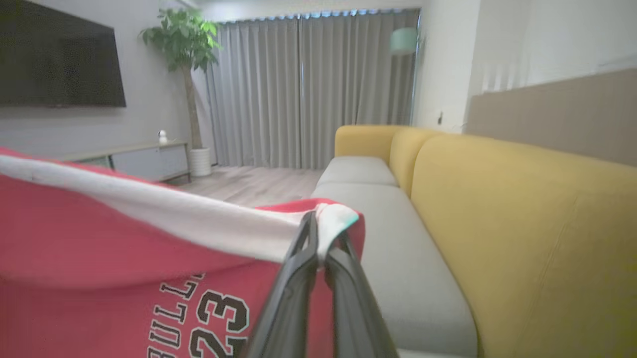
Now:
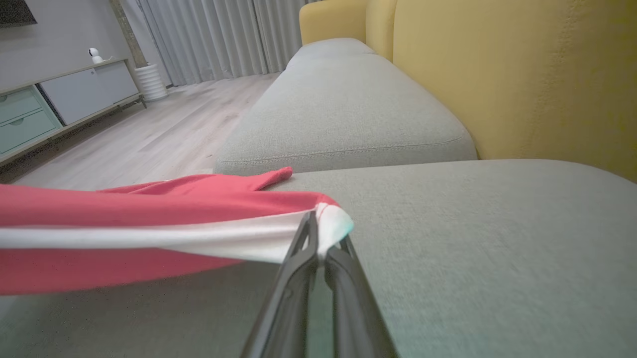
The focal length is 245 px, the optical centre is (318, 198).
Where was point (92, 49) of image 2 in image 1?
[162, 132]
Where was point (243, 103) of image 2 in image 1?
[275, 196]
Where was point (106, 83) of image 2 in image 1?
[165, 160]
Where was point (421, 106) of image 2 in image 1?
[431, 275]
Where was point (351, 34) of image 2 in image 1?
[377, 154]
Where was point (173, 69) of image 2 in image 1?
[221, 152]
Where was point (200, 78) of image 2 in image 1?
[242, 163]
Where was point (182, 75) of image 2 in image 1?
[227, 158]
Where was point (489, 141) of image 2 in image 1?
[488, 328]
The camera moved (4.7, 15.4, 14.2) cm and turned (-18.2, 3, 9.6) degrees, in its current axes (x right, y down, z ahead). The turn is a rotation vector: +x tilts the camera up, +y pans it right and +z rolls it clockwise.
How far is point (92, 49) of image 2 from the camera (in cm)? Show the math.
Match in image 1: (162, 132)
Lens distortion: too large to triangulate
Depth by eye ~ 216.0 cm
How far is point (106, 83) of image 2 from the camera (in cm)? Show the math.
Match in image 1: (165, 160)
Lens distortion: too large to triangulate
Depth by eye ~ 213.8 cm
